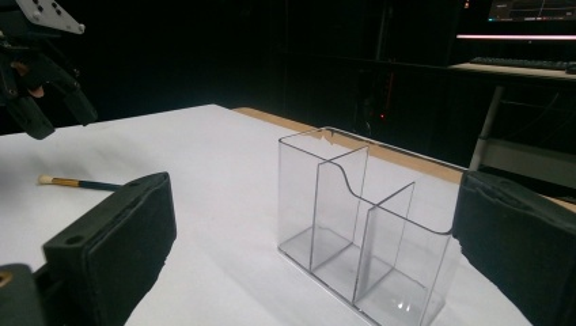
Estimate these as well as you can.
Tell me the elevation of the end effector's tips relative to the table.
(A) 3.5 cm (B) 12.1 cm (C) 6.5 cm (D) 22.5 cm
B
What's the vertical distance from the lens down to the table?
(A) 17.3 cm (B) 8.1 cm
A
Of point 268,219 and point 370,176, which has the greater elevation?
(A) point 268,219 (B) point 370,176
B
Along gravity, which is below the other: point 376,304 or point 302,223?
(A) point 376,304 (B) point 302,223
A
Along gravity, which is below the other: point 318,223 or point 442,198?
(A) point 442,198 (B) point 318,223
B
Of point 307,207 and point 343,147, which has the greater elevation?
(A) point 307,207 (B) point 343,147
B
